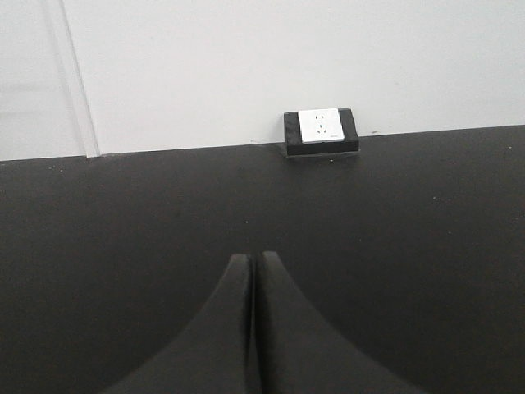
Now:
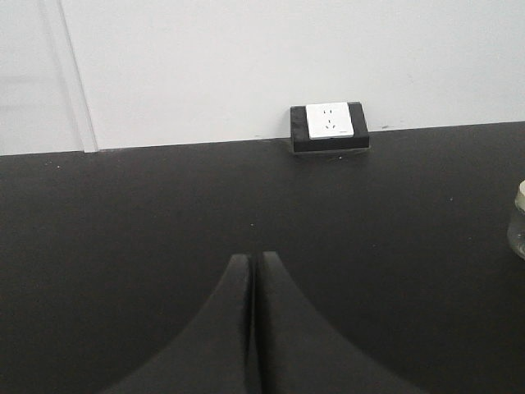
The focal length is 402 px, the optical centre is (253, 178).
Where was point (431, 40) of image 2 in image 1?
[417, 49]
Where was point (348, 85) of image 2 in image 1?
[339, 92]
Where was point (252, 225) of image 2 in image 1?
[247, 224]
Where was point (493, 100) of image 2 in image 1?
[477, 106]
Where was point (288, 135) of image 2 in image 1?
[282, 140]
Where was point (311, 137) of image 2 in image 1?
[303, 141]
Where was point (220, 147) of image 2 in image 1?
[216, 151]
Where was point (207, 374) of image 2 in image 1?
on the gripper
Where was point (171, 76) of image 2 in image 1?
[170, 84]
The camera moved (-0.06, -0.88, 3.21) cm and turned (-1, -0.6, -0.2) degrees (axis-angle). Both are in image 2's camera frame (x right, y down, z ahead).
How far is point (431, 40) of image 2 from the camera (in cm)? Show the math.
Match in image 1: (417, 49)
Lens distortion: small
Corrected for the turn = (417, 49) rotated by (1, 0.6, 0.2) degrees = (423, 41)
Disparity in x = 423 - 431 = -8 px, too small to triangulate
Depth ≈ 78.7 cm
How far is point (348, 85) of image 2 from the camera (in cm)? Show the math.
Match in image 1: (339, 92)
Lens distortion: small
Corrected for the turn = (339, 92) rotated by (1, 0.6, 0.2) degrees = (344, 85)
Disparity in x = 344 - 348 = -4 px, too small to triangulate
Depth ≈ 82.8 cm
